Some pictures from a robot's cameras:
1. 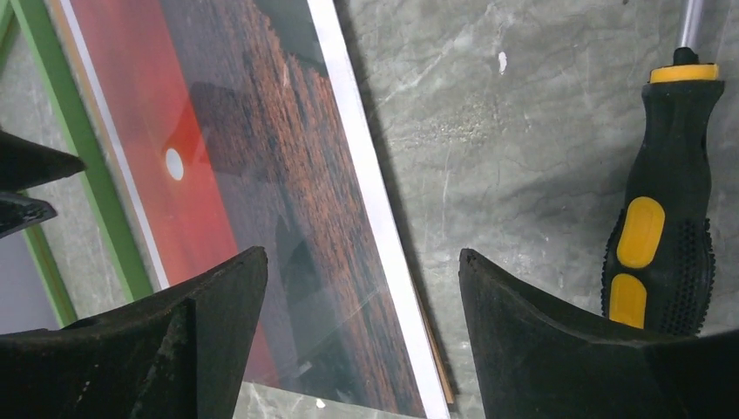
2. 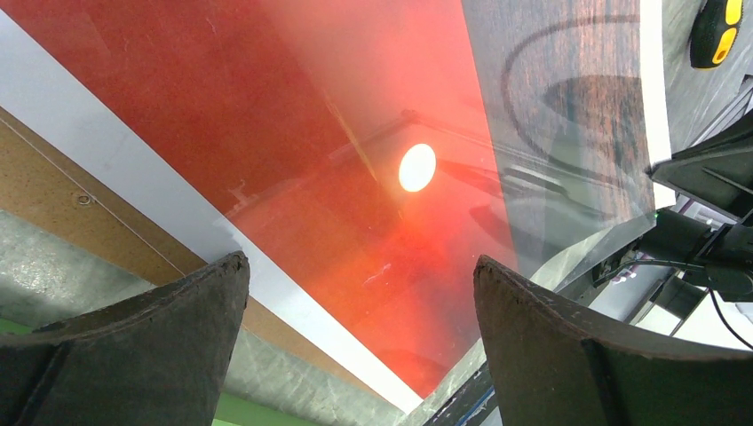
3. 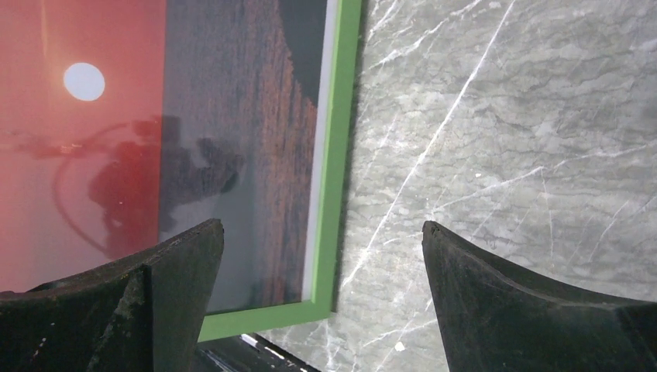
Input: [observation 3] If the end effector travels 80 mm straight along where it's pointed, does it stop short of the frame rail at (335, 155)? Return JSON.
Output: {"answer": true}
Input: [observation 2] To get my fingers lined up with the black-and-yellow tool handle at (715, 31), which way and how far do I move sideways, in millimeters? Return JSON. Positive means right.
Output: {"right_mm": 285}
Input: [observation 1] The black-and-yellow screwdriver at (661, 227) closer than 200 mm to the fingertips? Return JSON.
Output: {"answer": true}
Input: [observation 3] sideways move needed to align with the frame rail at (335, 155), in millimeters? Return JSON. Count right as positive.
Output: {"right_mm": 5}
